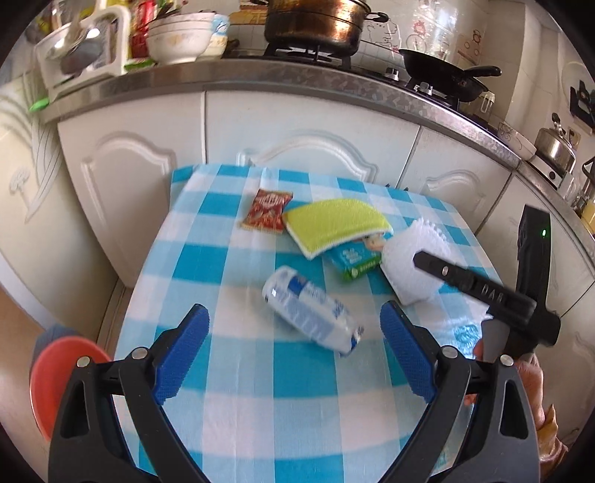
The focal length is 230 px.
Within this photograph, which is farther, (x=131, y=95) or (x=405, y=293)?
(x=131, y=95)

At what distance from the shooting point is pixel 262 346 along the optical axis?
0.619 feet

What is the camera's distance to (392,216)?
1.233 feet

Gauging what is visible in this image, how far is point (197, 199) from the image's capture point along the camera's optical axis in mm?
317

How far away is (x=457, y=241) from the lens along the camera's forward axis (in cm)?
36.6

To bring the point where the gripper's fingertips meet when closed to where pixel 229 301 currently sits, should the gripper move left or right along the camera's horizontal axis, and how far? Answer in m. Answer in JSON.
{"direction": "left", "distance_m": 0.064}

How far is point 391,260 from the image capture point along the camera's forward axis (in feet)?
0.77

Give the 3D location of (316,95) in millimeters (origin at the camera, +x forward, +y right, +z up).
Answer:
(323, 37, 246)

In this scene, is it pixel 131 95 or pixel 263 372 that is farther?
pixel 131 95

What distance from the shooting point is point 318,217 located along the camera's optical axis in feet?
0.93

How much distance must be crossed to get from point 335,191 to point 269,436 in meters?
0.37

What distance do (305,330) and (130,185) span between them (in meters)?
0.48

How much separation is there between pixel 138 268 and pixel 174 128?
0.48 metres

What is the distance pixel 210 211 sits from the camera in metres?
0.30

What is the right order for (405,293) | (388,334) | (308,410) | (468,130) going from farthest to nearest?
(468,130) → (405,293) → (308,410) → (388,334)

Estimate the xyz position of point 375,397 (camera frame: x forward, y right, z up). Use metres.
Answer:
(0.164, 0.075, -0.142)

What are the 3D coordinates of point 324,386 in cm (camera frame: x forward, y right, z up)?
(16.9, 2.6, -12.6)

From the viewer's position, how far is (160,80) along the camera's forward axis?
0.25 m

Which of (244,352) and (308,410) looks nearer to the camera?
(308,410)

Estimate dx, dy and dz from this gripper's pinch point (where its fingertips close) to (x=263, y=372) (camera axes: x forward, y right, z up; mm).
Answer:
(41, -26, -76)

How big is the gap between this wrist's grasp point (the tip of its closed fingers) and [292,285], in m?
0.06

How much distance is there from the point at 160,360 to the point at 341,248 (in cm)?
23.8

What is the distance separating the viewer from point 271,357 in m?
0.18

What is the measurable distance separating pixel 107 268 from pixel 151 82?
71.7cm

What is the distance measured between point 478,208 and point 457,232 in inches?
10.63

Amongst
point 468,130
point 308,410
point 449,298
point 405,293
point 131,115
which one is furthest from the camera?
point 468,130

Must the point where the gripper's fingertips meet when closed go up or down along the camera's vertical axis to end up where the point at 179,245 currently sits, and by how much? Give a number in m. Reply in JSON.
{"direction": "up", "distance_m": 0.032}
